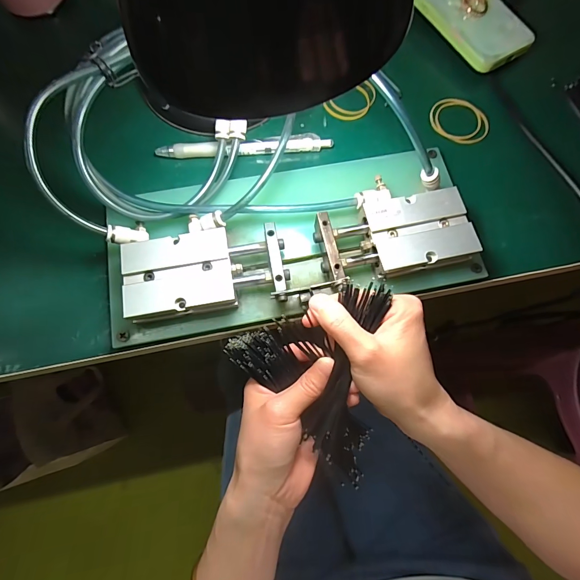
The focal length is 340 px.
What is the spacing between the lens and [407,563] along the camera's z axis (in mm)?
387

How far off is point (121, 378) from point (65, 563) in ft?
1.933

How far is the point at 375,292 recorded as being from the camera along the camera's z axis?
8.88 inches

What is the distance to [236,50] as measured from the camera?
12.0 cm

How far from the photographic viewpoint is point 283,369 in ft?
0.816

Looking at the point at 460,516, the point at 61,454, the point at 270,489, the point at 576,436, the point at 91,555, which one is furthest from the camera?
the point at 91,555

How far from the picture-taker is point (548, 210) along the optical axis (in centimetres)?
28.2

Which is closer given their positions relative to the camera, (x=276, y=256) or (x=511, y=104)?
(x=276, y=256)

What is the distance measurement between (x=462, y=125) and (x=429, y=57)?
0.081 meters

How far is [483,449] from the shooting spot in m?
0.222

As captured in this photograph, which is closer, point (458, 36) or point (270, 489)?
point (270, 489)

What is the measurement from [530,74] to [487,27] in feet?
0.208

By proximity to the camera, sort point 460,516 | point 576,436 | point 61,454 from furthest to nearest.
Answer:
1. point 61,454
2. point 576,436
3. point 460,516

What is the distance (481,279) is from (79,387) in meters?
0.841

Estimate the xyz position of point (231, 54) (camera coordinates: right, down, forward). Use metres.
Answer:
(-0.021, -0.084, 0.121)

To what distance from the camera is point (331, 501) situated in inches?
18.13

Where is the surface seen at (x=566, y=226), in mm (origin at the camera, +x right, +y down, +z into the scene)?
(224, -51, 276)

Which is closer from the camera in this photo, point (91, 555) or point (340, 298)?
point (340, 298)

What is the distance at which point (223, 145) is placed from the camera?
267 mm

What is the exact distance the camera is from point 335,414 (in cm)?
22.4

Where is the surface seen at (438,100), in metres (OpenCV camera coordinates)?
(0.139, -0.178, 0.318)

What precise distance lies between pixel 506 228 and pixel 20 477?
892 mm

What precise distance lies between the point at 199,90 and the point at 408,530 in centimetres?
47.0
